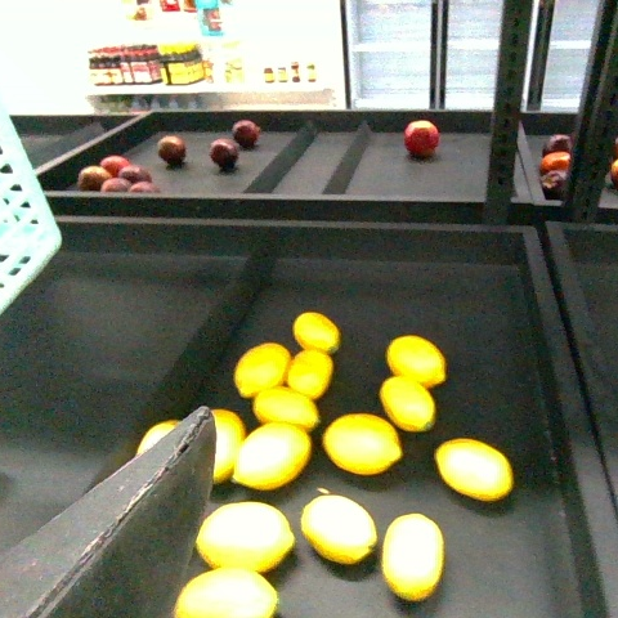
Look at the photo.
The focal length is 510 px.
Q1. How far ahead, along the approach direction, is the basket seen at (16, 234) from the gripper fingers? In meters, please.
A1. Approx. 0.308 m.

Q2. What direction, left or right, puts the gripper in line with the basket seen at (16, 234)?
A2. The basket seen at (16, 234)? left.

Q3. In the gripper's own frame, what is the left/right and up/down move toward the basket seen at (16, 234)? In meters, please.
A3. The gripper should go 0.305 m to the left and 0.079 m down.

